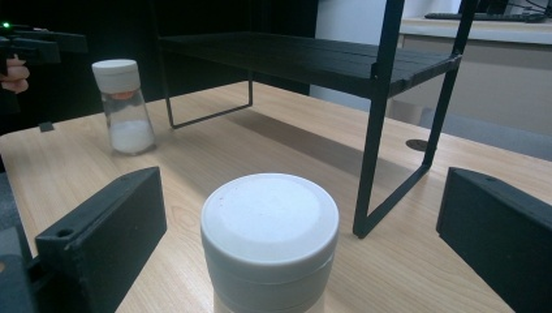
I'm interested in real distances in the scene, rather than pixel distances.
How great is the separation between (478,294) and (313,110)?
0.509 metres

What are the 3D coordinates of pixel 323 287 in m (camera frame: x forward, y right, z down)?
(0.130, 0.022, 0.060)

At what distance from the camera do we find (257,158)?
0.479 meters

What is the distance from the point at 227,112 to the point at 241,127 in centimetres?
9.3

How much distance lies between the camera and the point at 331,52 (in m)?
0.377

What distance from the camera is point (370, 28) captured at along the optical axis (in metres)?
1.561

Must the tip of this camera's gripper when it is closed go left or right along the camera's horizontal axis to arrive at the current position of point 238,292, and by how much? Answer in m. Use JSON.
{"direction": "left", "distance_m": 0.024}

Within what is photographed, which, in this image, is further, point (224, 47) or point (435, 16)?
point (435, 16)

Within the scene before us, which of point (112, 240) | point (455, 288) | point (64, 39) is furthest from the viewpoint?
point (64, 39)

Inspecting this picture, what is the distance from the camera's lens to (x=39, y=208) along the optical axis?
358 mm

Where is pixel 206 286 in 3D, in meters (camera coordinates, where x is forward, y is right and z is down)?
(0.263, -0.065, 0.121)

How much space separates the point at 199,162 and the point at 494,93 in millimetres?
1319

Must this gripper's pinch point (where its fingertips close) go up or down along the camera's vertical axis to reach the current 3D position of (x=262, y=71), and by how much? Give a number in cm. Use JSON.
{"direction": "up", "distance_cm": 11.1}

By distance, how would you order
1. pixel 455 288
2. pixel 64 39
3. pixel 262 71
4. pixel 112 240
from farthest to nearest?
pixel 64 39, pixel 262 71, pixel 455 288, pixel 112 240

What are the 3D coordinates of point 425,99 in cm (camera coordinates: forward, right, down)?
(147.6, 78.3, -29.6)

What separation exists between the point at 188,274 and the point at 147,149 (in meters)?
0.299

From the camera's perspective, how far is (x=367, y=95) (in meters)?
0.255

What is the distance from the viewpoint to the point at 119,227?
0.071 metres

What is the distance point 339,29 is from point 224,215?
180.8 centimetres

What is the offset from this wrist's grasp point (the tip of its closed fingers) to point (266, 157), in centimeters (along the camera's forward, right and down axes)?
(37.3, -2.5, -0.5)

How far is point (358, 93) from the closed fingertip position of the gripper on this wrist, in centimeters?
17.6

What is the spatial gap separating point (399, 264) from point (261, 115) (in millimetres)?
457

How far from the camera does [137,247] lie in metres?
0.079

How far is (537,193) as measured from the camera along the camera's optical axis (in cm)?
40.4

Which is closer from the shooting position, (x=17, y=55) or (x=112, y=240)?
(x=112, y=240)

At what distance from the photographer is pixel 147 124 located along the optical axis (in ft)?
1.589

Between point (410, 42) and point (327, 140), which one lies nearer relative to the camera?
point (327, 140)
